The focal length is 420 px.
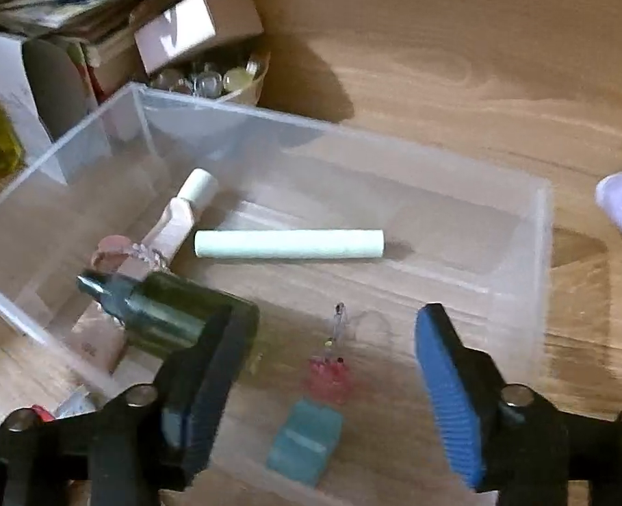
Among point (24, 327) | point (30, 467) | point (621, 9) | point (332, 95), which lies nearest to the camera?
point (30, 467)

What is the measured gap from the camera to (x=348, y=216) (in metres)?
0.248

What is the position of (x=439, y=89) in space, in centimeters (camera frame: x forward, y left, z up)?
(29.1, -9.7, 12.2)

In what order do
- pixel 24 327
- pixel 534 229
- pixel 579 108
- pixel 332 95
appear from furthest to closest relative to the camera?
1. pixel 332 95
2. pixel 579 108
3. pixel 534 229
4. pixel 24 327

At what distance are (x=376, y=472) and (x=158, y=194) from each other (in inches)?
9.01

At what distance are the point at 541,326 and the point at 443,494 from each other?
0.293 feet

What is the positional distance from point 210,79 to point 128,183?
0.093m

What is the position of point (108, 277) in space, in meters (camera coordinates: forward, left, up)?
(0.203, 0.106, -0.015)

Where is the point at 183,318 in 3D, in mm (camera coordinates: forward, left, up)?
(182, 57, -30)

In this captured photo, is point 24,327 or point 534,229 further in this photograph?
point 534,229

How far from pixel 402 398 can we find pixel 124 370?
0.465 ft

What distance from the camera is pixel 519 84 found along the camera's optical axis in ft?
0.854

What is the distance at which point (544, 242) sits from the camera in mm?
152

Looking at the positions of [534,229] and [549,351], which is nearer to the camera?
[534,229]

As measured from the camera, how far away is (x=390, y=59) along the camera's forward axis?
0.290 meters

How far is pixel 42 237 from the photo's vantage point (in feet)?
0.694

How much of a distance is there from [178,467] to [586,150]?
13.08 inches

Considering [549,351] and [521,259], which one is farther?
[549,351]

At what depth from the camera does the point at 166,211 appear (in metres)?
0.255

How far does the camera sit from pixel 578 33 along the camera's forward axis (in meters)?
0.212

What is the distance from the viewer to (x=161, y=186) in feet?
0.954

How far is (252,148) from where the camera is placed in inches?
9.40

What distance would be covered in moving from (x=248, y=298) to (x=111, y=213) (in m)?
0.112
